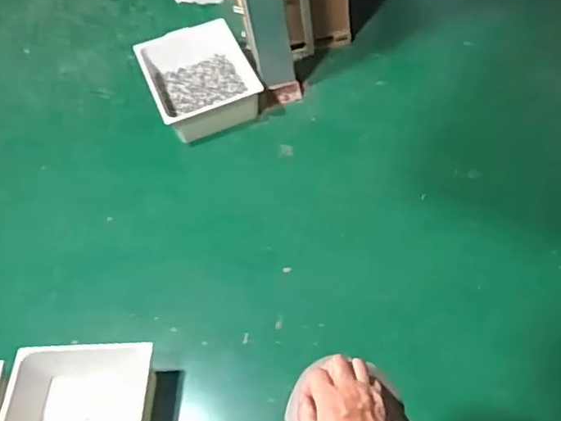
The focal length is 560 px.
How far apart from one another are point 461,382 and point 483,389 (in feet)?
0.177

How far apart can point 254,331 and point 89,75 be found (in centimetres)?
116.1

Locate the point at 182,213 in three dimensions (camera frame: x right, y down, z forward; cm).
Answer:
(-25.5, 1.2, 155.0)

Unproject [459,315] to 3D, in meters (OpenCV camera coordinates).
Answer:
(0.443, 0.261, 1.340)

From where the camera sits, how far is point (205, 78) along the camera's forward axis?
1845 mm

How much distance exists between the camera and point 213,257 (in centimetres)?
146.0

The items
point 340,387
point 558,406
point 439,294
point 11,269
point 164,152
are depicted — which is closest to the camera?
point 340,387

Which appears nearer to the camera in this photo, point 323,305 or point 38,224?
point 323,305

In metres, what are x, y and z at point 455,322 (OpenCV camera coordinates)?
(0.434, 0.276, 1.338)

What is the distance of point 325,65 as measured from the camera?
190.2cm

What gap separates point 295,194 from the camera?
1.493 m

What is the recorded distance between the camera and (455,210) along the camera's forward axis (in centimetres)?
142.6

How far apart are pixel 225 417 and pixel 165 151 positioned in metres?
0.786

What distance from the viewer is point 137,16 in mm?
2217

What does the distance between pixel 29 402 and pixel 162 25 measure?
4.838 feet

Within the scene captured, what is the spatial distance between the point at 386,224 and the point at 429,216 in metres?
0.116

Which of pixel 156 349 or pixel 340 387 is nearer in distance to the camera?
pixel 340 387

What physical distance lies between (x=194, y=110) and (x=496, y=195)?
0.907 metres

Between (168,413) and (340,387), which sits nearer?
(340,387)

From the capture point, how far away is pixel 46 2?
230.9 cm

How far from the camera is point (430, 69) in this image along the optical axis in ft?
6.031

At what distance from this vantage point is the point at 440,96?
5.763 ft

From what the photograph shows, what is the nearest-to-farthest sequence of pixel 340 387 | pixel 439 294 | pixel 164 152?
pixel 340 387
pixel 439 294
pixel 164 152
